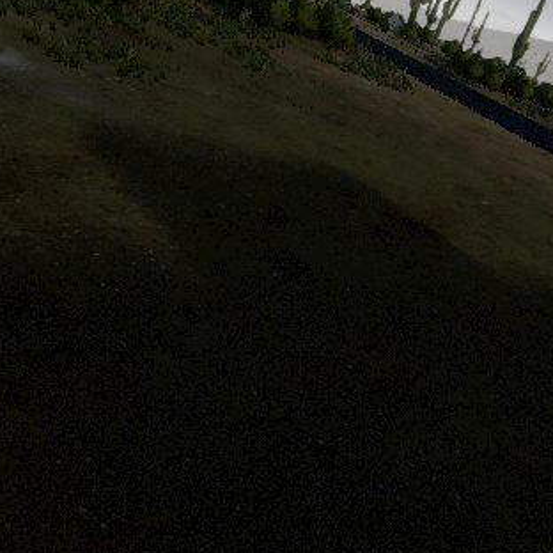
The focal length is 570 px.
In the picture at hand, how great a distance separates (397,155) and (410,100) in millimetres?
10489

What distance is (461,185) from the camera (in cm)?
1482

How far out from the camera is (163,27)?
21.5 m

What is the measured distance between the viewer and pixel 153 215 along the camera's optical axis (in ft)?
25.0

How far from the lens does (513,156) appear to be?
2074cm

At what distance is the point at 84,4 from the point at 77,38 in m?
3.49

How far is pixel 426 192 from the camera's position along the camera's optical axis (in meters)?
13.1

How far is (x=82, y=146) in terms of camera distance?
30.0ft

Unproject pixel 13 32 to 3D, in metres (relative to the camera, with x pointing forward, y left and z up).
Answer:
(14.37, 5.87, 5.47)

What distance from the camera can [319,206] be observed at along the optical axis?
10133 mm

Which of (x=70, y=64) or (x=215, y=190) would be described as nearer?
(x=215, y=190)

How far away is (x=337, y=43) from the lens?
29.8 metres

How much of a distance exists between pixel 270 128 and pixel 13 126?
20.3ft

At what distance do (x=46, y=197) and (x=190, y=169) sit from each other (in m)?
2.87

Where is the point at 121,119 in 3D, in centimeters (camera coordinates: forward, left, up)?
(1083, 268, 274)

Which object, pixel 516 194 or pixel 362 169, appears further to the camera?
pixel 516 194

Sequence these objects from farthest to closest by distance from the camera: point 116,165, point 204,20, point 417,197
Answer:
point 204,20, point 417,197, point 116,165

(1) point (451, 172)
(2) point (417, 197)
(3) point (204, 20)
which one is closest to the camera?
(2) point (417, 197)

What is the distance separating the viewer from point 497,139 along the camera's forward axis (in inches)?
906

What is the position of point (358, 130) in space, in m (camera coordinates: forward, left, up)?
(16.69, -2.47, 4.17)

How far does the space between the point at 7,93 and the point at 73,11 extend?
29.3 ft

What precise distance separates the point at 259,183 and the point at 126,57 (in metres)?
5.76

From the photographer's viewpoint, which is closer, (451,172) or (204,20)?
(451,172)
